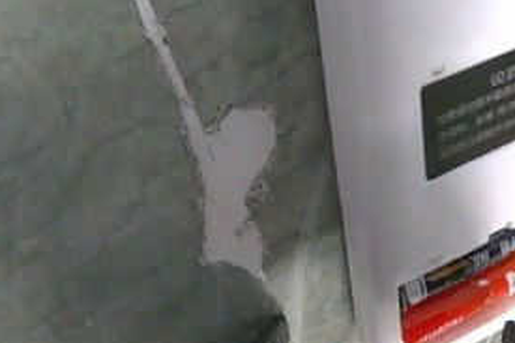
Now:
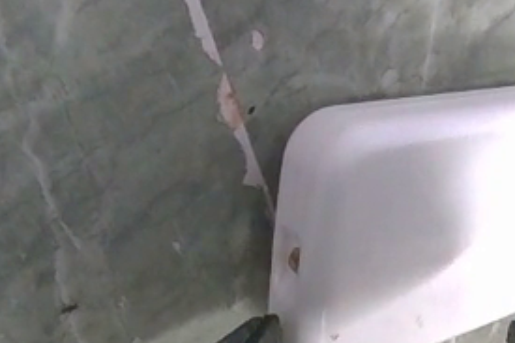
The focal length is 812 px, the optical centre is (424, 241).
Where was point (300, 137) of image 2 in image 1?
moved
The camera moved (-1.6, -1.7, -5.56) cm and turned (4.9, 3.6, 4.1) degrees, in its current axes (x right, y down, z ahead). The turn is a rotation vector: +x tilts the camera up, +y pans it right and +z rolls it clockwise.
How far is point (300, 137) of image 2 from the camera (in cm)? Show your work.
In image 1: it moved, so can't triangulate
Estimated depth ≈ 14.5 cm
